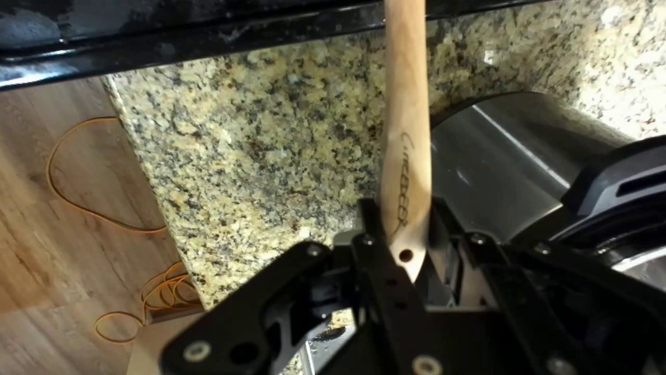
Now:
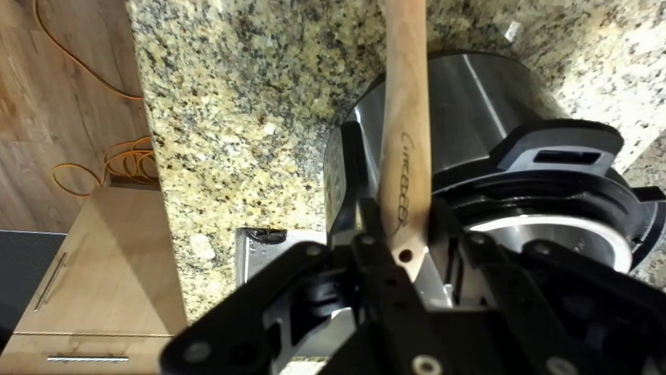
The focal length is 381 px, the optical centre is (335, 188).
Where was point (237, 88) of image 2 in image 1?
[263, 205]
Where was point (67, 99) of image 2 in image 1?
[95, 252]
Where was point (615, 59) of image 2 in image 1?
[622, 55]
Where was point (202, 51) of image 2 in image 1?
[222, 183]
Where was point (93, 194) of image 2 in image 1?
[138, 336]
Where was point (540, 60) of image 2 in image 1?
[549, 81]
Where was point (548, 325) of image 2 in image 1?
on the gripper
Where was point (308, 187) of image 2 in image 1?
hidden
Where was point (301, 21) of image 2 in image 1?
[307, 124]
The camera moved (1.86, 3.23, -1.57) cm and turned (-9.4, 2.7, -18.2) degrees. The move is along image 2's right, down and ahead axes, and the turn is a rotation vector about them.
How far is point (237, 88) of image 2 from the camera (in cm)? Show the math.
In image 1: (263, 205)
Lens distortion: small
Without the rotation = (263, 205) rotated by (9.4, -2.7, 18.2) degrees = (252, 116)
Disparity in y = 116 - 88 = 28 px
Pixels from centre = 116 - 188 = -72 px
Depth = (focal length · move down - pixels from centre · move ahead) / disparity = (381 · 3.23 - (-72) · (-1.57)) / 28 = (1230.63 - 113.04) / 28 = 1117.59 / 28 = 39.9 cm
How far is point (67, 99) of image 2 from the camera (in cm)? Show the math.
In image 1: (95, 252)
Lens distortion: small
Without the rotation = (95, 252) rotated by (9.4, -2.7, 18.2) degrees = (70, 108)
Disparity in y = 108 - 99 = 9 px, too small to triangulate
Depth ≈ 133.5 cm
